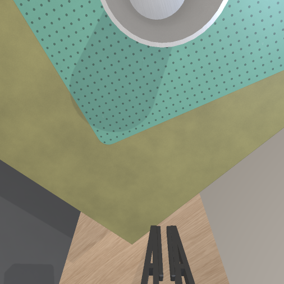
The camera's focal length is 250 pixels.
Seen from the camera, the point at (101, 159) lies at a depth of 315 millimeters.
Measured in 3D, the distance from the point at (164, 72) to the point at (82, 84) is 90 millimeters.
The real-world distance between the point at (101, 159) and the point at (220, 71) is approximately 172 millimeters.
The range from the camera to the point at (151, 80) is 270 millimeters.
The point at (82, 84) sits 272 millimeters from the camera.
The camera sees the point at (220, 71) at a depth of 267 millimeters.
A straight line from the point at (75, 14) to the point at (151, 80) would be 97 millimeters long.
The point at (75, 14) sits 242 millimeters from the camera.
